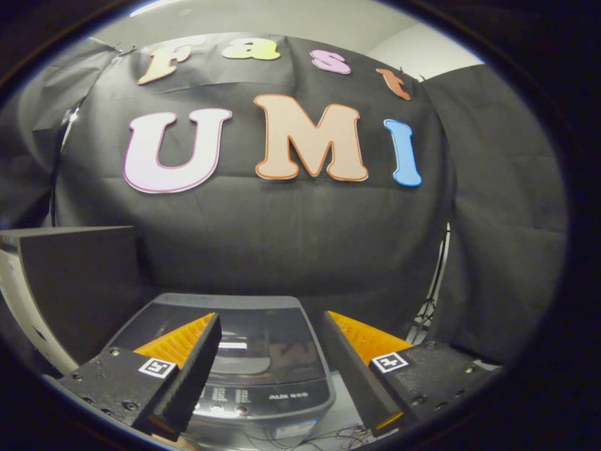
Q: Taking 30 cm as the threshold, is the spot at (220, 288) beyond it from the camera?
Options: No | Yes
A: Yes
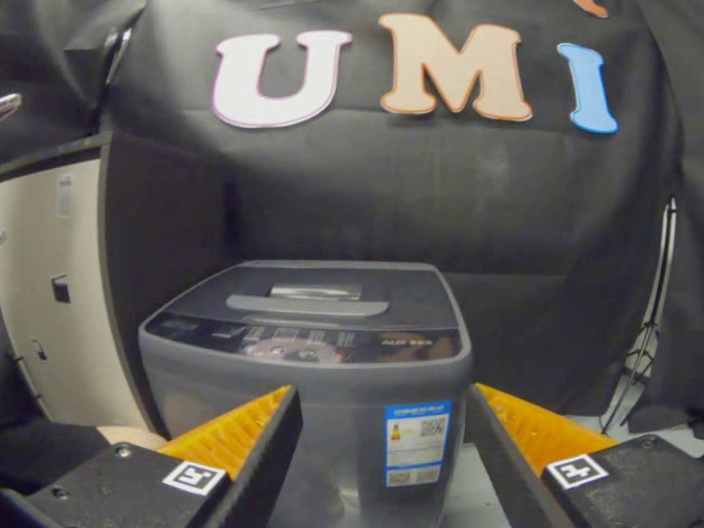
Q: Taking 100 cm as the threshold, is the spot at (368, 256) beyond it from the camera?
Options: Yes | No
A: No
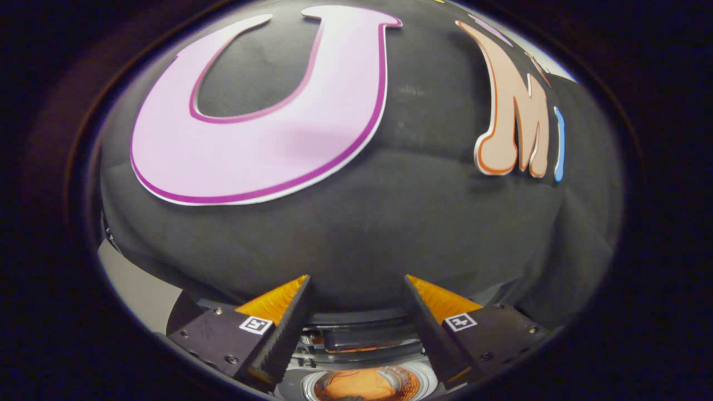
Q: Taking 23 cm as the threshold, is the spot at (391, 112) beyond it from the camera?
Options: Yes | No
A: No
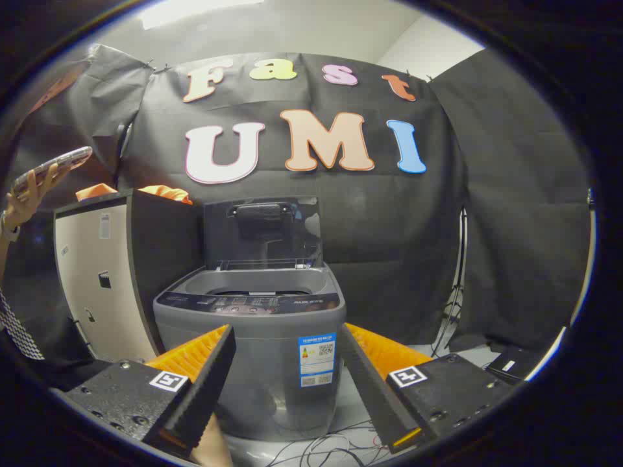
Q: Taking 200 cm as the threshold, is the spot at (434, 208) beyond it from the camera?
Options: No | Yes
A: No
